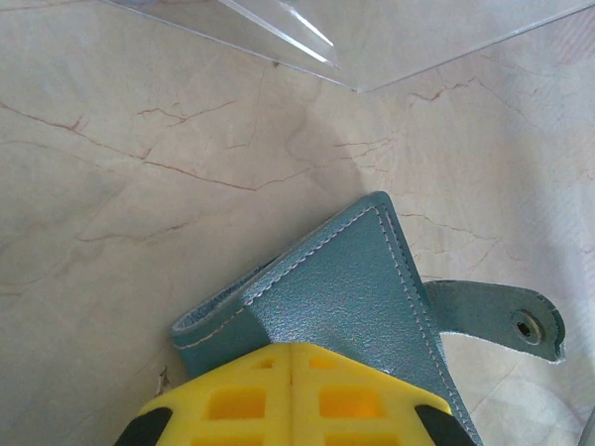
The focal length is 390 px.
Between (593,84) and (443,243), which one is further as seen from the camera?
(593,84)

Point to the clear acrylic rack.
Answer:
(323, 30)

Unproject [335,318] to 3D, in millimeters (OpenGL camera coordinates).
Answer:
(10, -25, -101)

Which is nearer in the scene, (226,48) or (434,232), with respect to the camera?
(226,48)

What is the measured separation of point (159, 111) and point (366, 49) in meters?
0.086

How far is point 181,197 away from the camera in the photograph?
0.090m

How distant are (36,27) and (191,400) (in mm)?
75

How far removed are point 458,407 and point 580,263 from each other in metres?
0.248

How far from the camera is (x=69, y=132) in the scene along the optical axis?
0.246 feet

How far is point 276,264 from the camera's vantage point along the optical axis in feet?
0.301

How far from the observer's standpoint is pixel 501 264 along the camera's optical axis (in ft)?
0.687

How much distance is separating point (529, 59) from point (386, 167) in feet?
0.634

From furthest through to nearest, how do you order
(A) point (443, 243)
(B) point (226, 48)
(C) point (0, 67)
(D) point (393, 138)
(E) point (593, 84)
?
(E) point (593, 84) > (A) point (443, 243) > (D) point (393, 138) > (B) point (226, 48) > (C) point (0, 67)

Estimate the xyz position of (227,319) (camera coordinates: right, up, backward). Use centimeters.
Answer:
(-1.5, -2.1, -8.3)

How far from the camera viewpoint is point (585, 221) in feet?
1.091

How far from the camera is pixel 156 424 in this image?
5.8 centimetres

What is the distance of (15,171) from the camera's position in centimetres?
6.9

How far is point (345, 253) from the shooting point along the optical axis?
0.105 metres
